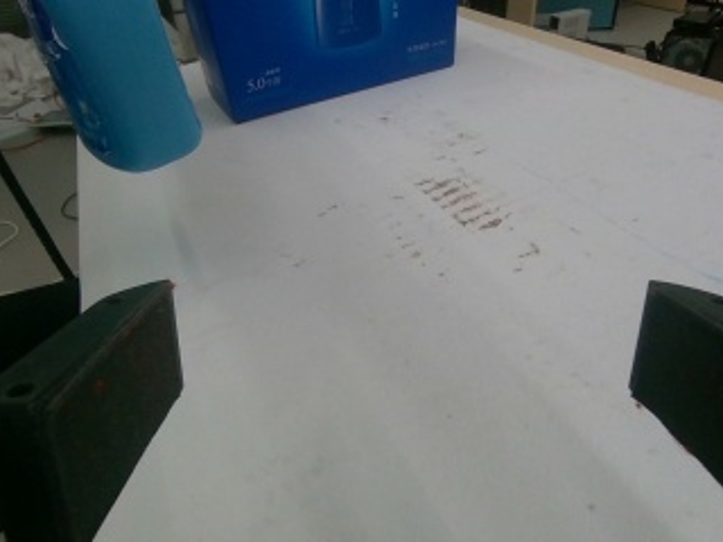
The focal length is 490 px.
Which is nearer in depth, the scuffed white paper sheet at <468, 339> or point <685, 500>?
Going with point <685, 500>.
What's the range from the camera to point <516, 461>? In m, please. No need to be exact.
0.17 m, roughly.
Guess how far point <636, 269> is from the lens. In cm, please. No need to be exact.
Looks like 24 cm.
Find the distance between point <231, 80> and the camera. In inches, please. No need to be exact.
Approximately 16 in.
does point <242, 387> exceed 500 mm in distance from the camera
No.
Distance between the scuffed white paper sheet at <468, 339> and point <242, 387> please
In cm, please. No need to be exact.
About 10 cm.
